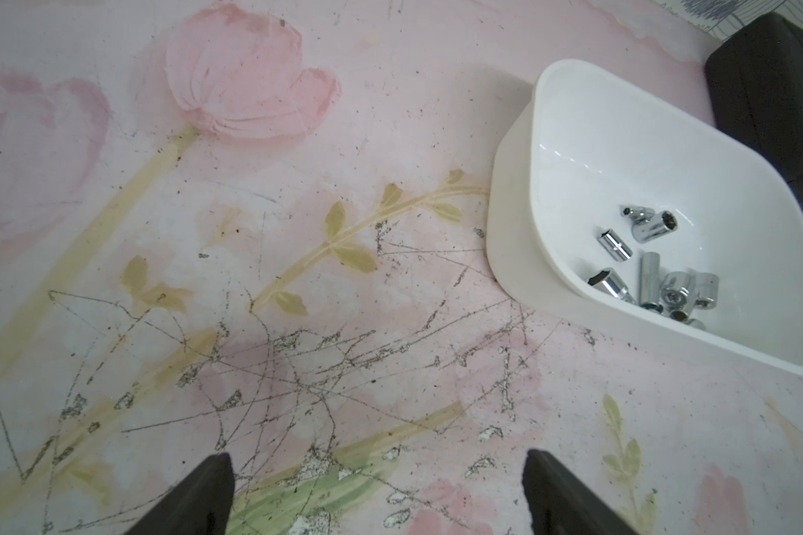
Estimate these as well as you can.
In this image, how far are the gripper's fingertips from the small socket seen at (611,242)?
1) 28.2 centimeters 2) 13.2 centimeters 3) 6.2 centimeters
1)
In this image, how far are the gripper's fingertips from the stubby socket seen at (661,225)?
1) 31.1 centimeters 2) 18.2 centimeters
1)
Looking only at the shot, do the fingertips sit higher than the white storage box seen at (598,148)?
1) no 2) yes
1)
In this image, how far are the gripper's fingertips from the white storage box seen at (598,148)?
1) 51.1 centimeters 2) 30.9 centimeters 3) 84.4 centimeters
2)
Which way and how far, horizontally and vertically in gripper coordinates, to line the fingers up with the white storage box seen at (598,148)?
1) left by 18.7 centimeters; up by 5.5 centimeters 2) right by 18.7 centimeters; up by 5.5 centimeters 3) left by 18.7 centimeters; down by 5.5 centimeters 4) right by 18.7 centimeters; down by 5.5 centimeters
2)
